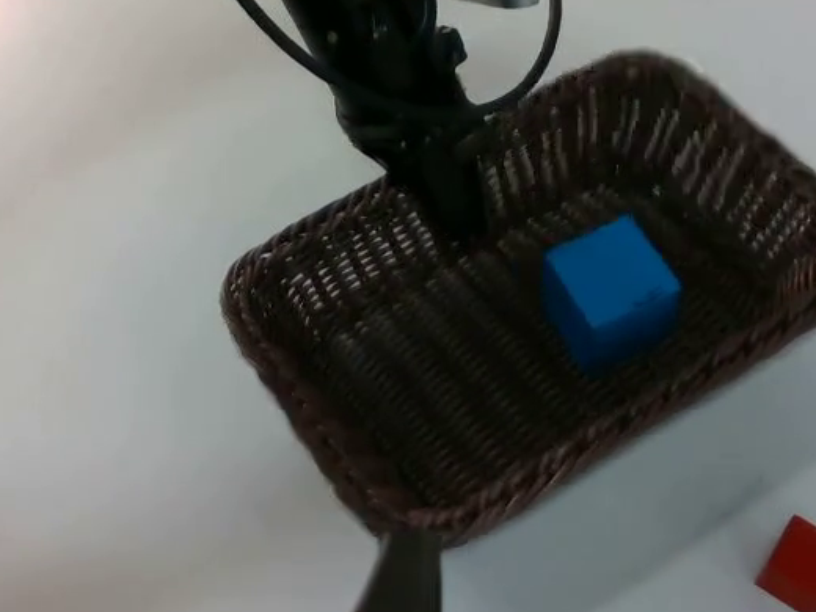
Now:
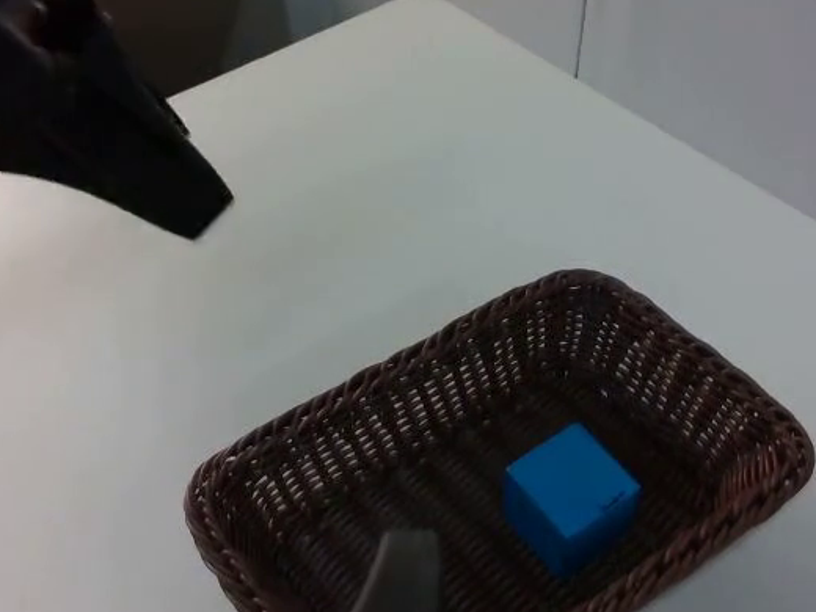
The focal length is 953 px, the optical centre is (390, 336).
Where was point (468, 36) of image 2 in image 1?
out of view
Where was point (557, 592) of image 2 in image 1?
[597, 392]
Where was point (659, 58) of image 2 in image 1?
out of view
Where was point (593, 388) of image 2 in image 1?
[646, 184]
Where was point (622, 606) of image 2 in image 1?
[666, 407]
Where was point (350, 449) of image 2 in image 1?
[388, 247]
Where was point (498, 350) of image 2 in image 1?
[545, 143]
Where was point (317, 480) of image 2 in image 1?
[354, 279]
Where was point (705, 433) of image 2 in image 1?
[762, 234]
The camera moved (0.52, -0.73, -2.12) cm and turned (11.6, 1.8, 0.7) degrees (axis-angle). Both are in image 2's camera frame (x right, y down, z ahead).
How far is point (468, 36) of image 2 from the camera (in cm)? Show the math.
Same point in image 1: out of view, so can't triangulate
Depth ≈ 91.2 cm
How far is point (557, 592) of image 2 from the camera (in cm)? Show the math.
Same point in image 1: (597, 392)
Lens distortion: small
Corrected for the turn = (597, 392) rotated by (-11.6, -1.8, -0.7) degrees = (574, 587)
Disparity in x = 574 - 557 = 17 px
Pixels from centre = 574 - 390 = 184 px
Depth = (focal length × move right - pixels from centre × move ahead) / disparity = (953 × 0.52 - 184 × (-2.12)) / 17 = (495.56 - (-390.08)) / 17 = 885.64 / 17 = 52.1 cm
